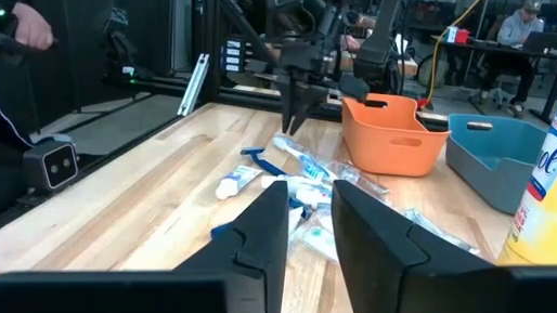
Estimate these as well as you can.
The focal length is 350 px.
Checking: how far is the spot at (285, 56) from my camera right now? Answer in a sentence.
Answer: Along the camera's viewing axis, the spot at (285, 56) is 48.4 centimetres out.
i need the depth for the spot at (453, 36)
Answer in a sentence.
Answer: The image puts the spot at (453, 36) at a depth of 322.9 centimetres.
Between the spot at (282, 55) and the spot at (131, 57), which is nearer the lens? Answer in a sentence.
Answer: For the spot at (131, 57) versus the spot at (282, 55), closer to the camera is the spot at (282, 55).
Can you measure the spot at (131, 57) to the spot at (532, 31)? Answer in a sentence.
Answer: In the real scene, the spot at (131, 57) and the spot at (532, 31) are separated by 350.9 centimetres, point to point.
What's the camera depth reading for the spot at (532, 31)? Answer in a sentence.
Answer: The distance from the camera to the spot at (532, 31) is 302.1 centimetres.
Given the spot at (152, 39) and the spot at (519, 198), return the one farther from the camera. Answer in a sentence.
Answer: Of the spot at (152, 39) and the spot at (519, 198), the one sitting further away is the spot at (152, 39).
